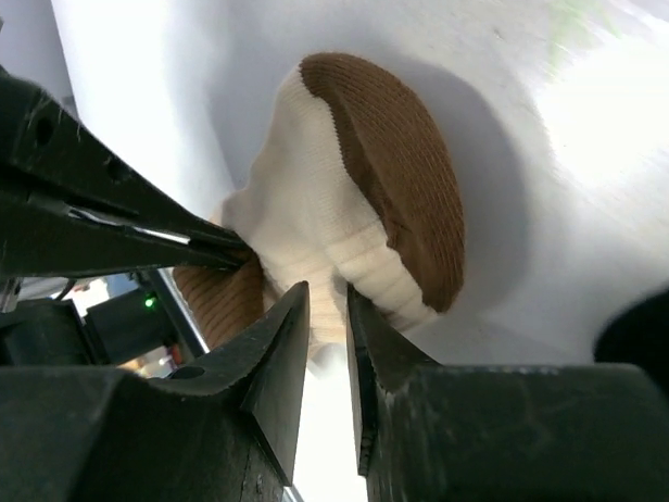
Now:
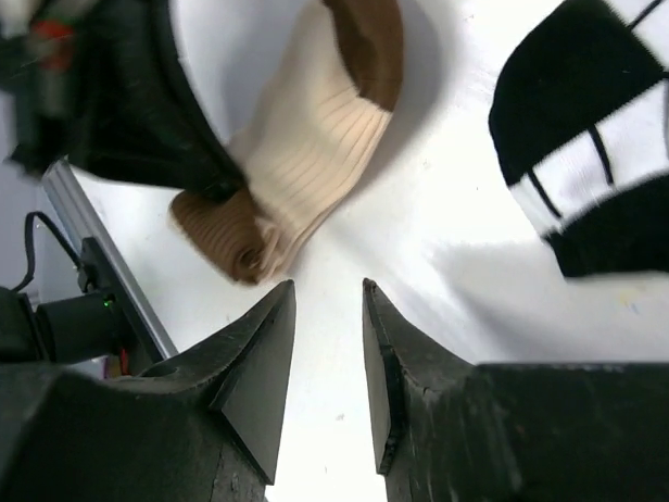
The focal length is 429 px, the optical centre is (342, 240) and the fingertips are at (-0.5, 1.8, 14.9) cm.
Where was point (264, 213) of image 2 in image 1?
[272, 289]
